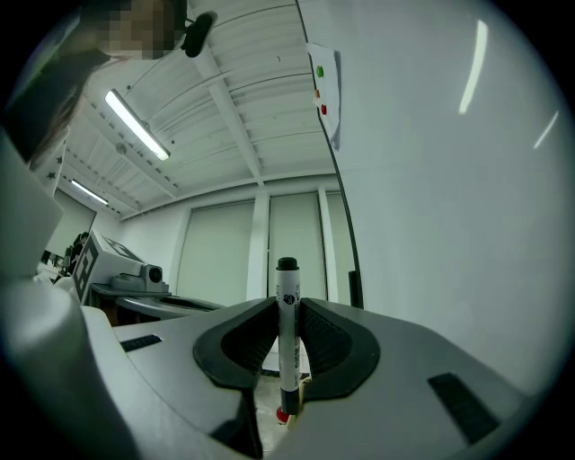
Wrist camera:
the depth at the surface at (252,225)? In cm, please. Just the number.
214.7
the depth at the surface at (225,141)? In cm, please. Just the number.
167.3
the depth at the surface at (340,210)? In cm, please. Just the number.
198.7
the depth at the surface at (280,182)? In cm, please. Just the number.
219.2
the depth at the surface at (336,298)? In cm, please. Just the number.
145.2
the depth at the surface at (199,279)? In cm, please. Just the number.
194.6
